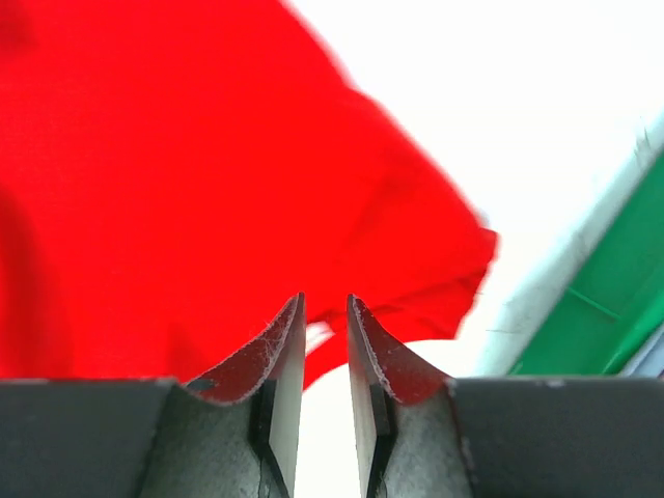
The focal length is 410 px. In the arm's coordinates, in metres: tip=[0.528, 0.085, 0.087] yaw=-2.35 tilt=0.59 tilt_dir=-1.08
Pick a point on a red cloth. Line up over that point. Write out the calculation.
Red cloth: at (199, 173)
Where the gripper would land: (301, 253)
Gap right in the picture ≈ -0.046 m
Gap up in the picture ≈ 0.043 m
Picture right, in the arm's axes = (cos(yaw), sin(yaw)) = (cos(-2.35), sin(-2.35)) = (-0.703, -0.711)
Picture up, in the arm's axes = (-sin(yaw), cos(yaw)) = (0.711, -0.703)
Move = gap right × picture right + gap up × picture up = -0.046 × (-0.703, -0.711) + 0.043 × (0.711, -0.703) = (0.063, 0.002) m
Goal = tip + move = (0.528, 0.085) + (0.063, 0.002) = (0.591, 0.087) m
Distance to move = √(0.063² + 0.002²) = 0.063 m
Lined up already (within 0.02 m)? 0.063 ≥ 0.02, so no
